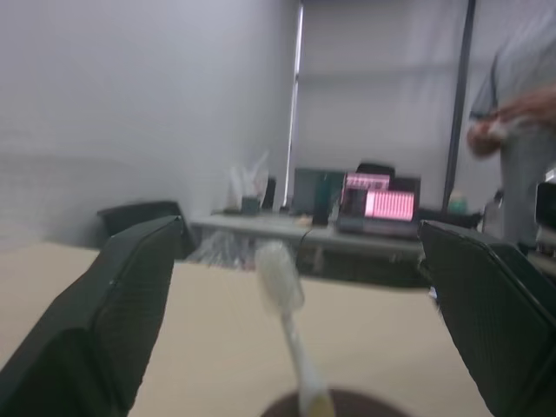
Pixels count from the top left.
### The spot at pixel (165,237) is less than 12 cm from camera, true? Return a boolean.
True

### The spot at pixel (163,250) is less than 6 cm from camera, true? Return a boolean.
False

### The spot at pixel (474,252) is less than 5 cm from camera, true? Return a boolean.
False

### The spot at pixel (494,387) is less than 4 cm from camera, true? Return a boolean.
False

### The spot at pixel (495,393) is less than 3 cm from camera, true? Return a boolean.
False

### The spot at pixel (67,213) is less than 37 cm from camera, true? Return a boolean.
False

